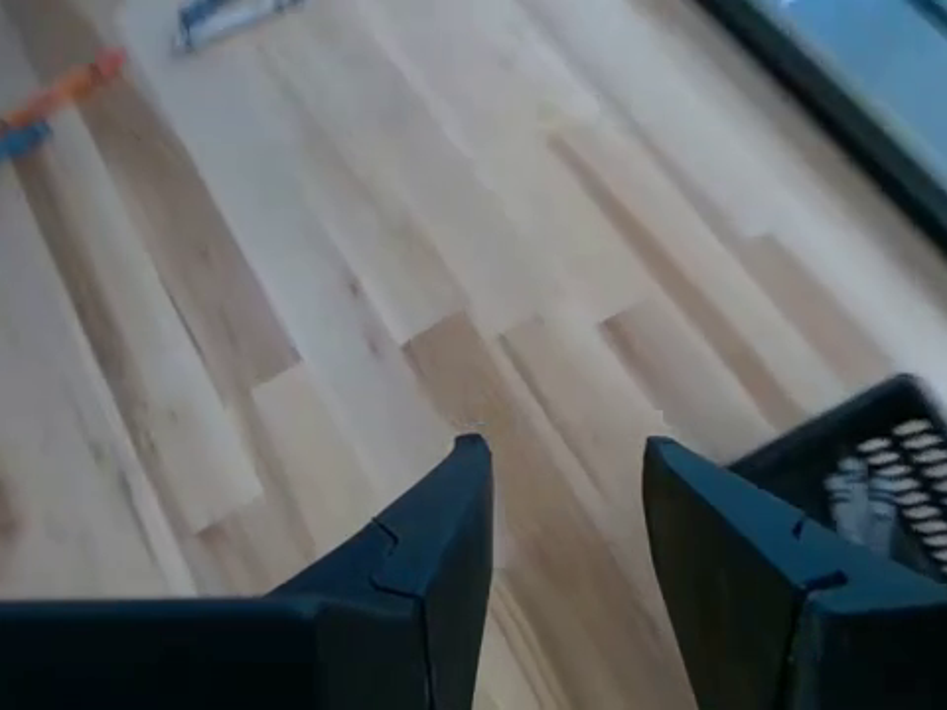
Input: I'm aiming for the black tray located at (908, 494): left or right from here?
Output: right
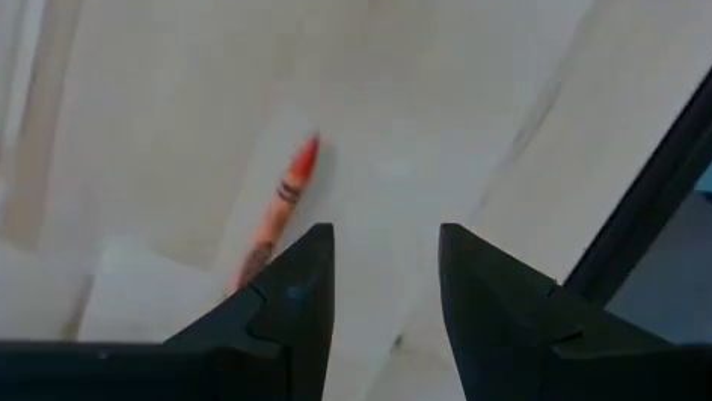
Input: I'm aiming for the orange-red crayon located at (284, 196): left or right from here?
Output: left
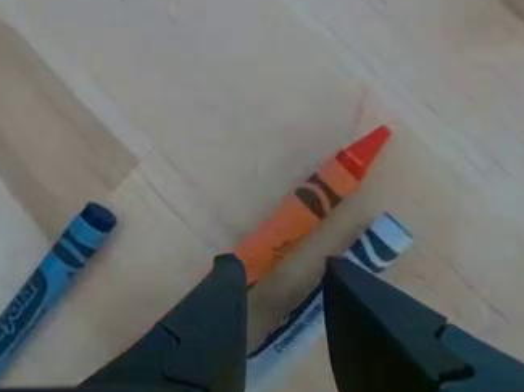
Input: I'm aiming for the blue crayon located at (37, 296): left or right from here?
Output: left
